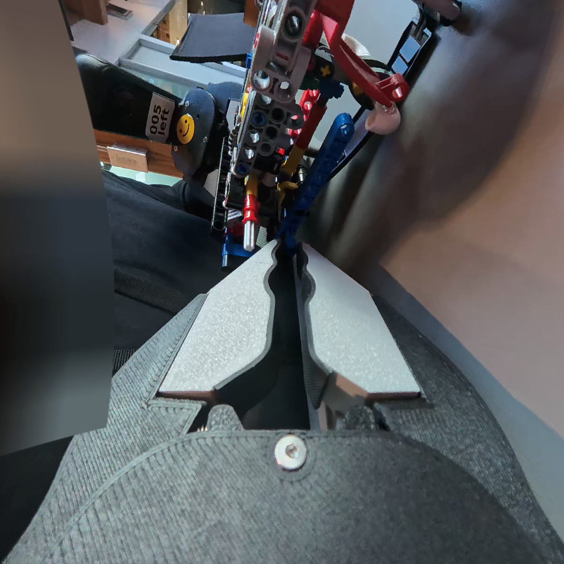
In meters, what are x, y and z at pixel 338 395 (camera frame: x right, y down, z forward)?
(0.015, 0.029, 0.069)

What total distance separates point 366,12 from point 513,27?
13.2 cm

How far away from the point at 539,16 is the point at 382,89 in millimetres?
44

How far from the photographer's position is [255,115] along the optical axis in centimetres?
9.9

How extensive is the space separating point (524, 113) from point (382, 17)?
126 mm

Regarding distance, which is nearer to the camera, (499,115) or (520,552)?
(520,552)

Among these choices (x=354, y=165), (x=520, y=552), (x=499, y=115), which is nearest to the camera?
(x=520, y=552)

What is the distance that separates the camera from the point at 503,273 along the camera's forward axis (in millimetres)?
69

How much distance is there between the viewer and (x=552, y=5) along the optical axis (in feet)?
0.202

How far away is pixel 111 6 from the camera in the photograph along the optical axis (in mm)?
3980

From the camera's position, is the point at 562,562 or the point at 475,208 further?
the point at 475,208

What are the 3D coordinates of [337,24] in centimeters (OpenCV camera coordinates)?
(1.6, -7.4, 7.2)

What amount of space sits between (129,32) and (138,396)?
575.5 cm

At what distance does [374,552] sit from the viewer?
0.132 ft

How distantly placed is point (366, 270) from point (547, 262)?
7.5 centimetres

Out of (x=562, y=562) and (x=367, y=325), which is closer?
(x=562, y=562)

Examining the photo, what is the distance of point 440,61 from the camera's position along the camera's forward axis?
0.314ft

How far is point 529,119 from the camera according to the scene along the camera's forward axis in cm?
6.5

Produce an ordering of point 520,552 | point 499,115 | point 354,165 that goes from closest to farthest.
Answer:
point 520,552, point 499,115, point 354,165

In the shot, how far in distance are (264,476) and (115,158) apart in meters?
1.107

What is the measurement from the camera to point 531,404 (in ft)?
0.199

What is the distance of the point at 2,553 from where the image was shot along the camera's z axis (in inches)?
6.25

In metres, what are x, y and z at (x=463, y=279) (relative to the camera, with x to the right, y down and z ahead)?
(0.056, -0.001, 0.080)
